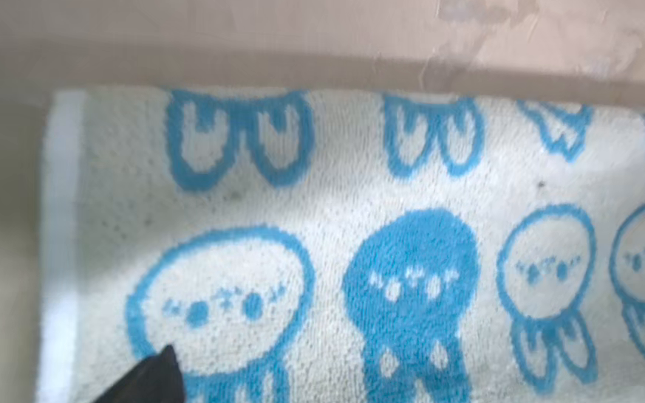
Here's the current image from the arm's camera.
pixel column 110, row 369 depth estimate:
16 cm.
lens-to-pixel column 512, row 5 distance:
18 cm.
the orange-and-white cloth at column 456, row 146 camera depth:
Not in this picture.
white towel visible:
Yes.
